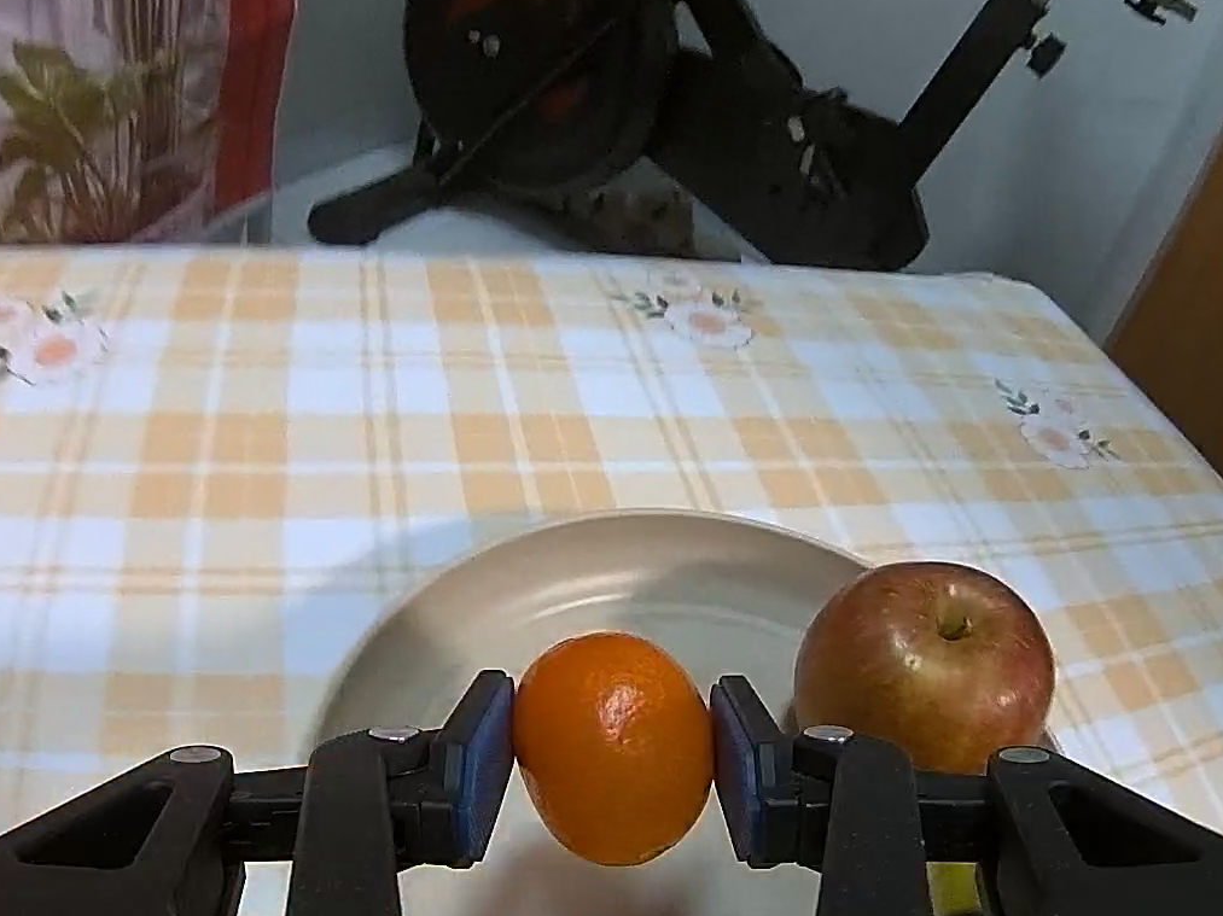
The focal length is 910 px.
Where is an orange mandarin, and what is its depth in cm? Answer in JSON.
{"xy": [612, 750], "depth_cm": 13.5}
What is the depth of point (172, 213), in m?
0.800
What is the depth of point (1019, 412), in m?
0.395
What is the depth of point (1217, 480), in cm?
40.5
